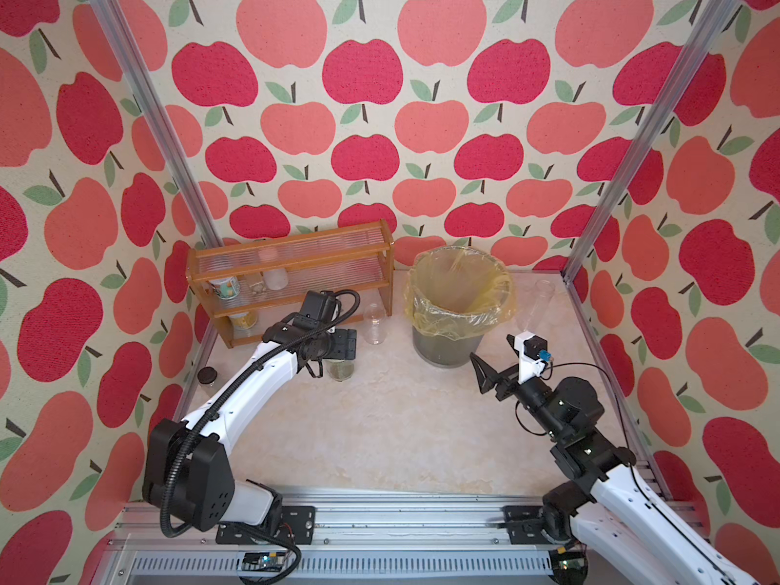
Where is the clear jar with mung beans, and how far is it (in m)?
(374, 314), 0.993 m
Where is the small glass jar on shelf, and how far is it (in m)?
(259, 291), 0.964 m
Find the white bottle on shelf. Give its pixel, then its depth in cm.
(276, 279), 97.1 cm
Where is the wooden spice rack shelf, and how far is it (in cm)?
(231, 283), 93.0 cm
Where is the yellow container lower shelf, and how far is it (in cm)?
(245, 320), 102.3 cm
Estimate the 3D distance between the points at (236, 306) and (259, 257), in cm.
15.6
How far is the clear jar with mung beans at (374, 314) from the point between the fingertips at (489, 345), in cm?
35.6
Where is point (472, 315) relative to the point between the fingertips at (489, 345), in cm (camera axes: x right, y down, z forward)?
-2.4, -6.1, 4.0
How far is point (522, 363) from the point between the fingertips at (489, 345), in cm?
10.9
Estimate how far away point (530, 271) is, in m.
1.274
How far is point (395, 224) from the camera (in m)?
1.140
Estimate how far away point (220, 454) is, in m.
0.415
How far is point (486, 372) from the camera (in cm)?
65.8
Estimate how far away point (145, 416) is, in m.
0.836
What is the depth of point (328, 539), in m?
0.740
